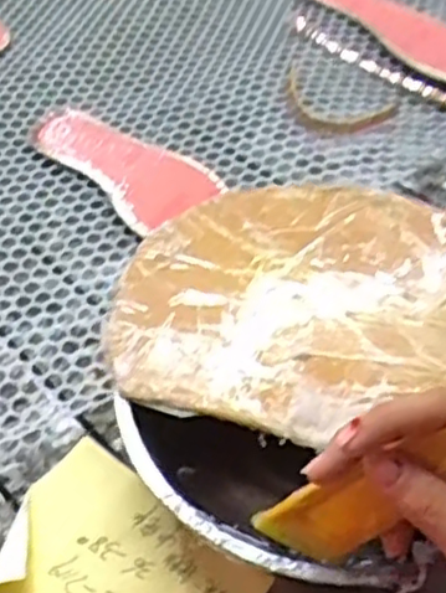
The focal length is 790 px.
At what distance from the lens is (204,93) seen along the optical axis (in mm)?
724

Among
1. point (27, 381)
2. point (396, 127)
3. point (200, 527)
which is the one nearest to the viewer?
point (200, 527)

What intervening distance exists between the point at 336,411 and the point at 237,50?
0.47 metres

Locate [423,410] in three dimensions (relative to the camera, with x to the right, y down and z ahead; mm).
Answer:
(77, 44, 311)

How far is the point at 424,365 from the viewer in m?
0.42

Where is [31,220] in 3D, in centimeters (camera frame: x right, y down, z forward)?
(-15.6, -6.2, 63.1)

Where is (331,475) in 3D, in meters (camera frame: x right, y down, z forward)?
(0.044, 0.074, 0.331)

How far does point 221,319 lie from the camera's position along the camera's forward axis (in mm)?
441

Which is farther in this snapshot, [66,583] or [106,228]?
[106,228]

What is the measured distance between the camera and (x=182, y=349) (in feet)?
1.41

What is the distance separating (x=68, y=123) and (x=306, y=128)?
212mm

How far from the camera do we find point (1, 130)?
27.59 inches

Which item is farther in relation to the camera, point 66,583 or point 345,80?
point 345,80

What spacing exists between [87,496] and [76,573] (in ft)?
0.14

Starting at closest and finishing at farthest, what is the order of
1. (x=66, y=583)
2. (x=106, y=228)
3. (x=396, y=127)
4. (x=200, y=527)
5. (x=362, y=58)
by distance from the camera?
(x=200, y=527) → (x=66, y=583) → (x=106, y=228) → (x=396, y=127) → (x=362, y=58)

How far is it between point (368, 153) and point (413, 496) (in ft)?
1.26

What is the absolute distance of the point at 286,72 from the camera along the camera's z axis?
2.370ft

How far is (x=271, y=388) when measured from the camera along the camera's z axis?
0.41 meters

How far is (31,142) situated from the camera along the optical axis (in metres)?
0.69

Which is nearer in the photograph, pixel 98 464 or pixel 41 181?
pixel 98 464

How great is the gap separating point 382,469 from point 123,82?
0.54 meters

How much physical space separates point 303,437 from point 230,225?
0.15 metres

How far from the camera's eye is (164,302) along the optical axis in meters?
0.45
